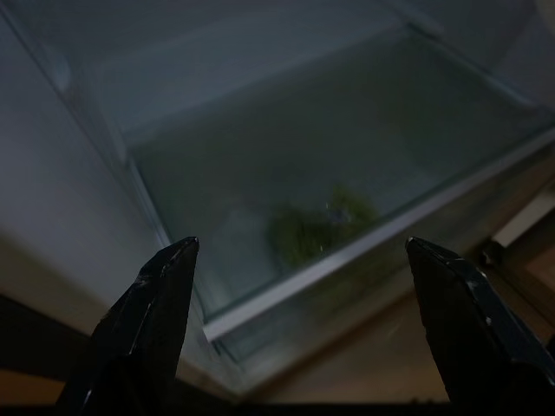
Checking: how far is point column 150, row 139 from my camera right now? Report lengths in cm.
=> 39.1 centimetres
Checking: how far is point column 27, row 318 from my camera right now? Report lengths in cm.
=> 10.4 centimetres
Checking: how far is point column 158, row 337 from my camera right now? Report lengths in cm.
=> 7.4 centimetres
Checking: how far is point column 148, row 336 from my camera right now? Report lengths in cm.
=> 6.9 centimetres
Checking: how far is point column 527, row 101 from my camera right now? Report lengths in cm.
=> 40.2 centimetres
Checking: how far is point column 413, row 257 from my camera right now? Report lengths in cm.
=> 10.5 centimetres
